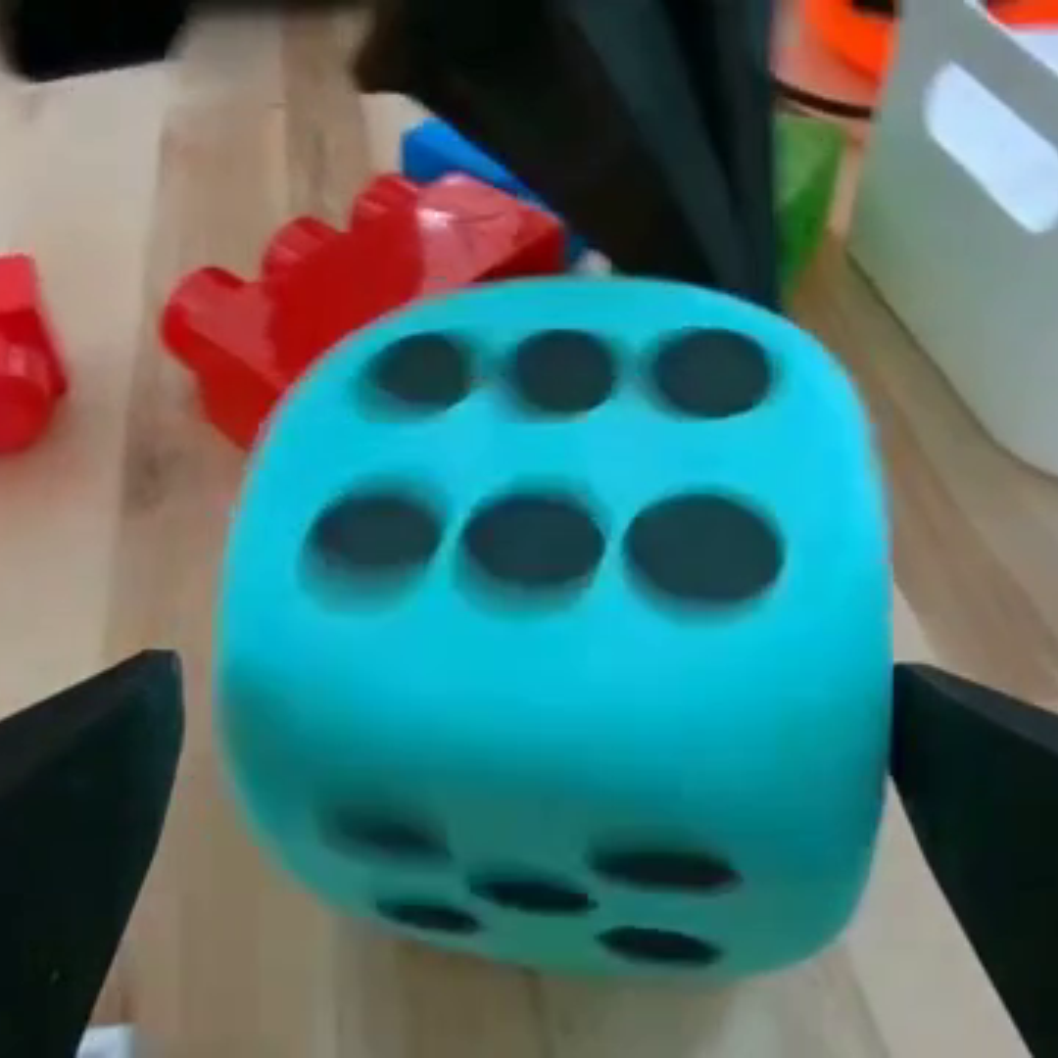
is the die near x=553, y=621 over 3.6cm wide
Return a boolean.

True

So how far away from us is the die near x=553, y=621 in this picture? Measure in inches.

4in.

